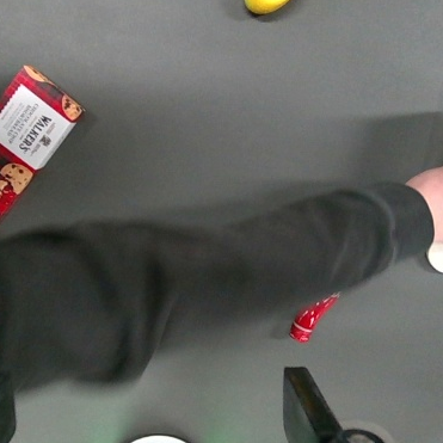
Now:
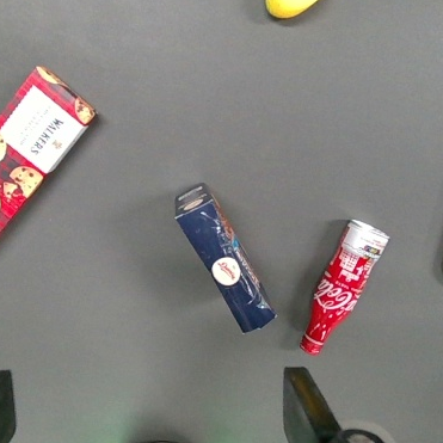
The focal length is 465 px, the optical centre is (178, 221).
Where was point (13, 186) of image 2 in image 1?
[4, 183]
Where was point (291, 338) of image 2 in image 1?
[282, 327]
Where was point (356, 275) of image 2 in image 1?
moved
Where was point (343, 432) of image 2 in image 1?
on the gripper
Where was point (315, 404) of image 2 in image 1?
on the gripper
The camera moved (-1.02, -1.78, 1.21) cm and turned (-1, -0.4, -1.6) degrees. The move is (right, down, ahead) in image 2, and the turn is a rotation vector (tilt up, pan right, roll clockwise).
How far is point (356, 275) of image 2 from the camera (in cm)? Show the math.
Match in image 1: it moved, so can't triangulate
Depth ≈ 52.5 cm
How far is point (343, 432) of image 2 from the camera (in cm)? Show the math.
Match in image 1: it moves with the camera, so can't triangulate
Depth ≈ 10.8 cm
